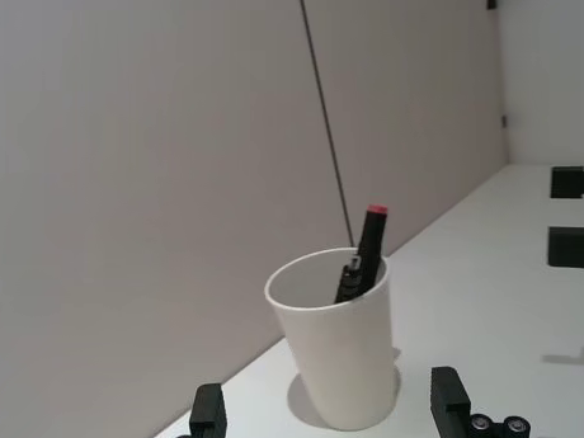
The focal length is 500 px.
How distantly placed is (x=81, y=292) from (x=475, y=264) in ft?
1.274

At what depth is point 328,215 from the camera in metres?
0.515

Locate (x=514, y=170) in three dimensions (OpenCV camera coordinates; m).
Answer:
(0.352, -0.076, 0.779)

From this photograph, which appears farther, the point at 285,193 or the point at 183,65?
the point at 285,193

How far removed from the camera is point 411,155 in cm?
61.3

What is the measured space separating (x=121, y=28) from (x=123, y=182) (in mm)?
107

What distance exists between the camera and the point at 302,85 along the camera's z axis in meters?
0.476

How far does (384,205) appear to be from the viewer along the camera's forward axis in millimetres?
581

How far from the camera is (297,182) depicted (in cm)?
48.2

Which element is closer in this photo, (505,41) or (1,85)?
(1,85)

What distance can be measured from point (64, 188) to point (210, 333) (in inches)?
6.59

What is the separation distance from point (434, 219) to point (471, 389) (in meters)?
0.336

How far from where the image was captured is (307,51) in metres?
0.477

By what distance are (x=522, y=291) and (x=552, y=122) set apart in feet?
1.244

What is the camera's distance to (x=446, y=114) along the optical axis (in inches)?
26.07

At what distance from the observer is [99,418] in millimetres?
361

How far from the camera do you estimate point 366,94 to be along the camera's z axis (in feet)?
1.778

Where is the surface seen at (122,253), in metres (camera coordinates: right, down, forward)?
(-0.123, 0.025, 0.366)

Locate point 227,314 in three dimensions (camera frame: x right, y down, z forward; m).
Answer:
(-0.055, 0.083, 0.435)

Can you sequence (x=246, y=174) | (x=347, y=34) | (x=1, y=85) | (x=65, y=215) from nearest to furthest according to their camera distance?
(x=1, y=85) < (x=65, y=215) < (x=246, y=174) < (x=347, y=34)

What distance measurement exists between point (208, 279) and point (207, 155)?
0.337 feet

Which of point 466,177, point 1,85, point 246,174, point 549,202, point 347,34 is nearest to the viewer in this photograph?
point 1,85

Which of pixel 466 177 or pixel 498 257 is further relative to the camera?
pixel 466 177
